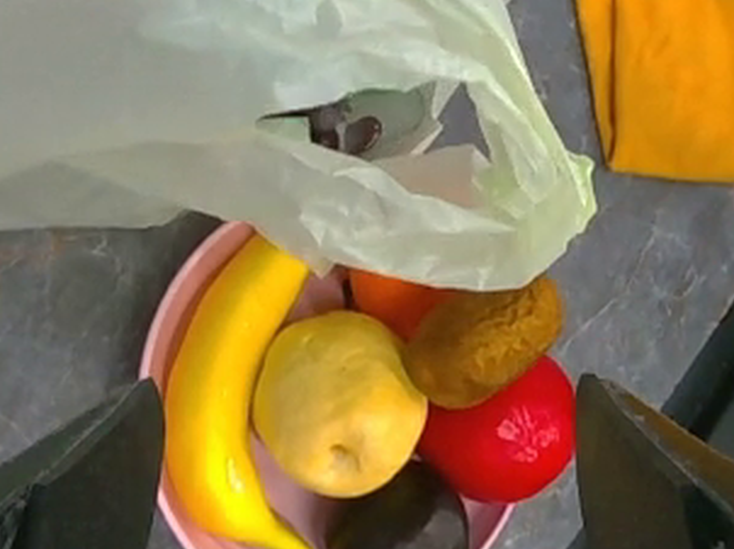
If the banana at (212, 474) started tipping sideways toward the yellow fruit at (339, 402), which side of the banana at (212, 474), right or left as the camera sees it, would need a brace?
Right
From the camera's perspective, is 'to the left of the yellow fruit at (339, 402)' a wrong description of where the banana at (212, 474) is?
No
